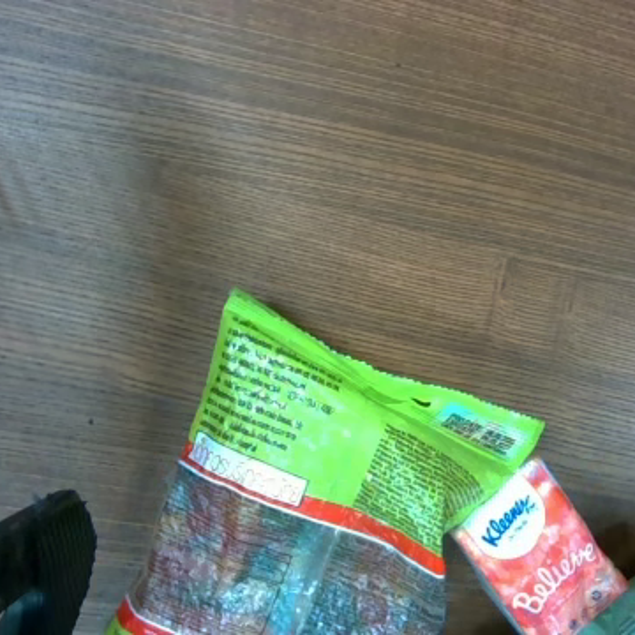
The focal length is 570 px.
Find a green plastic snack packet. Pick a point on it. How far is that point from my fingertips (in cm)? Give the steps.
Where the fingertips would meet: at (375, 521), depth ≈ 9.5 cm
Green plastic snack packet: at (346, 457), depth ≈ 22.2 cm
Ahead = object depth - fingertip depth = 22.2 - 9.5 = 12.7 cm
Right of the fingertips ≈ -1.2 cm
Down from the fingertips ≈ 2.0 cm
Straight-line distance = √(ahead² + right² + down²) = √(12.7² + (-1.2)² + 2.0²) = 12.9 cm
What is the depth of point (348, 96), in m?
0.27
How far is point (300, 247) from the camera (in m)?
0.26
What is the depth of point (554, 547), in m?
0.24
